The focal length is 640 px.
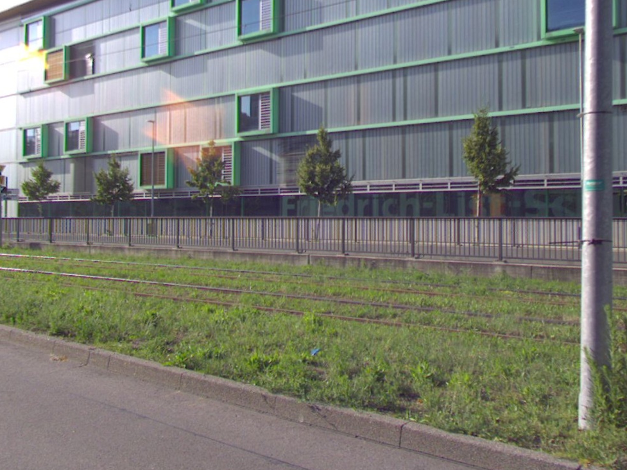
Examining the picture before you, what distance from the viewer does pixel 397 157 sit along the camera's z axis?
40846 millimetres

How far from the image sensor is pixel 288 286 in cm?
1203

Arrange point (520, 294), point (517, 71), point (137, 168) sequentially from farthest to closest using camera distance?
point (137, 168), point (517, 71), point (520, 294)

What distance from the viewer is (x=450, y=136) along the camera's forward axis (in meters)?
38.6

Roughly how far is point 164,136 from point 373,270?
41655 mm

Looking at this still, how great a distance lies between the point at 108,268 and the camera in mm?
15036

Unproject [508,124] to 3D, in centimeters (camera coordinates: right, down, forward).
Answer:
(1110, -616, 3672)

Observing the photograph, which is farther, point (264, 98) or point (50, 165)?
point (50, 165)

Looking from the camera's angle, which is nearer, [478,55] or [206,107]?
[478,55]

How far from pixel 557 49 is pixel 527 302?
2896cm

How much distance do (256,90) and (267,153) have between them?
461 centimetres

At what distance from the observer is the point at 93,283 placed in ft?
39.7

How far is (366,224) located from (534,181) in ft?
35.8

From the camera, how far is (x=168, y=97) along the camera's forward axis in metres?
53.1

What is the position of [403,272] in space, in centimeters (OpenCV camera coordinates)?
(207, 85, 1499)

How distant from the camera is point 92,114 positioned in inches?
2328

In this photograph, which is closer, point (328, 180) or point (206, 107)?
point (328, 180)

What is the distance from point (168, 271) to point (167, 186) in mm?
39717

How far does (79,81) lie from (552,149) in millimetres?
44708

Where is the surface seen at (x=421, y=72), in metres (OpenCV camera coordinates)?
(6.76, -9.89, 39.77)

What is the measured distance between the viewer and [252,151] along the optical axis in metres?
47.8

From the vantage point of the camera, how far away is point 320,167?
36.9 m

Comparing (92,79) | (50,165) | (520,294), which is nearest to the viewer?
(520,294)
